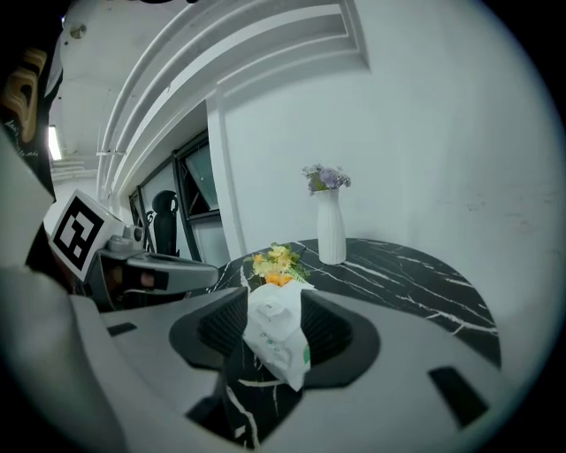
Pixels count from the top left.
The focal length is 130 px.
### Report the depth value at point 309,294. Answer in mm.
around 88 mm

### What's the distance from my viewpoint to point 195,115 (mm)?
around 818 mm

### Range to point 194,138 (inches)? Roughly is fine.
around 44 in

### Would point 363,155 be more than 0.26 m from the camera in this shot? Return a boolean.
true

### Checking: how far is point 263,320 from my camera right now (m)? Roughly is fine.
around 0.19 m

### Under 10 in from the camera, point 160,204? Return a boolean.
false

